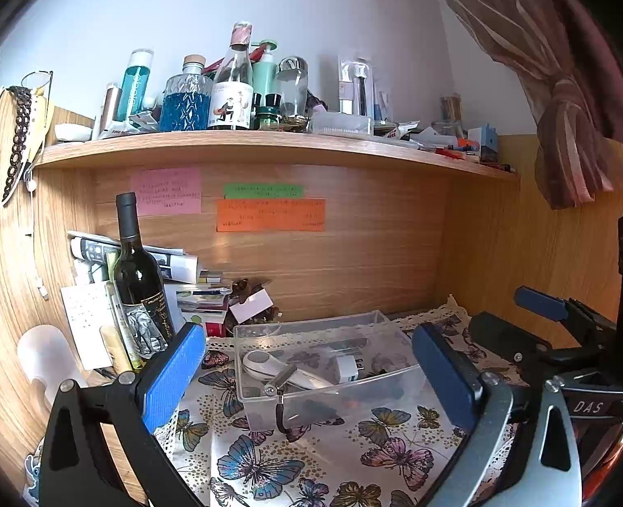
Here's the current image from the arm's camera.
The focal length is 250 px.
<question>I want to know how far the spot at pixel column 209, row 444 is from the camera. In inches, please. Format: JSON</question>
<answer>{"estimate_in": 8.5}</answer>
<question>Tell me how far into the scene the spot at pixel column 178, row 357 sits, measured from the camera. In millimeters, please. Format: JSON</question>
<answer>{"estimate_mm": 83}</answer>
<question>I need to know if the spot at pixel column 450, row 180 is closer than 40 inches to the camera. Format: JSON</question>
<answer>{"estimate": true}</answer>
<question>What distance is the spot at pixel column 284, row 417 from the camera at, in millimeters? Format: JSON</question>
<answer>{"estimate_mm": 249}</answer>
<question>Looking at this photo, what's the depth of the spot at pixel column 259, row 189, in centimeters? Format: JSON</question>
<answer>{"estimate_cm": 43.8}</answer>
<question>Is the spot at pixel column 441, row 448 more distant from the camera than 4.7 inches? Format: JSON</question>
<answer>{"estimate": true}</answer>
